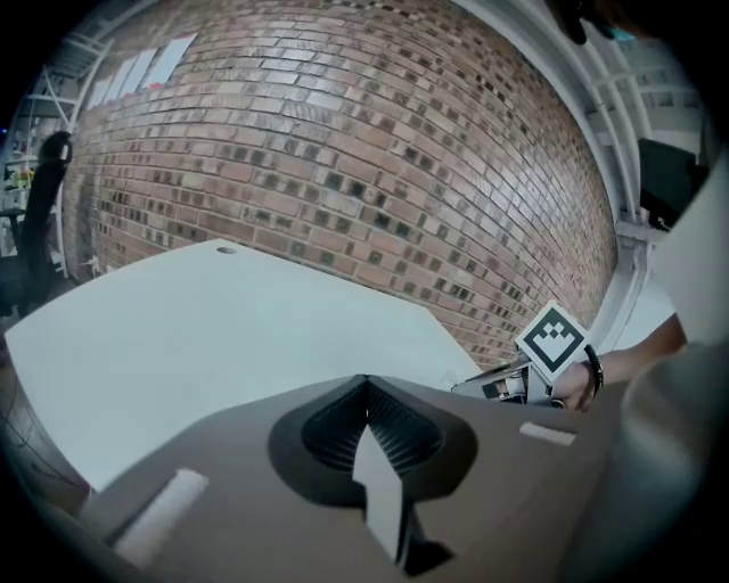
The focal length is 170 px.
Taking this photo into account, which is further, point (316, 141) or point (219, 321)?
point (316, 141)

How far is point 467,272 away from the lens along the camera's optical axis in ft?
2.130

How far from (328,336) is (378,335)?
0.114 m

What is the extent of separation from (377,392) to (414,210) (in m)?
0.578

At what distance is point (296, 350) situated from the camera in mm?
227

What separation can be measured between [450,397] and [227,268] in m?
0.456

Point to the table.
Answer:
[204,331]

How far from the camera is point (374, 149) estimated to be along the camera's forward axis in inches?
17.65

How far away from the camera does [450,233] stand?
1.902 feet

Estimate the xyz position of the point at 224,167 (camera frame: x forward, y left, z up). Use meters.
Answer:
(0.398, 0.456, 0.404)

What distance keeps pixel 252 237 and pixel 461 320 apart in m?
0.926

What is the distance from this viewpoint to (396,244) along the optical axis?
57.3 centimetres

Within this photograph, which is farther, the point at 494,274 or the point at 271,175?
the point at 494,274

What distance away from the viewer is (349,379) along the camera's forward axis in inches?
3.89

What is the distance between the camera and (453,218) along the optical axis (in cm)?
55.9

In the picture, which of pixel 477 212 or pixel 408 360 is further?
pixel 477 212

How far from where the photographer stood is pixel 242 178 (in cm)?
42.4

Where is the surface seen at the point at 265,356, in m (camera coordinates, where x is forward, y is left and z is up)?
(0.193, 0.125, -0.085)
